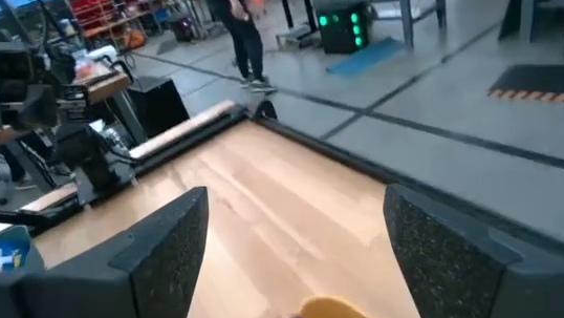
more remote of pixel (389, 149) and pixel (494, 219): Pixel (389, 149).
distance between pixel (494, 219) and pixel (311, 114): 237.7 centimetres.
pixel (294, 136) camera range: 71.2 centimetres.
Euclidean pixel (96, 263)–pixel (413, 241): 7.4 centimetres.
pixel (413, 241) distance from lens: 9.0 centimetres.
front-most of pixel (96, 263), pixel (117, 210): Pixel (96, 263).
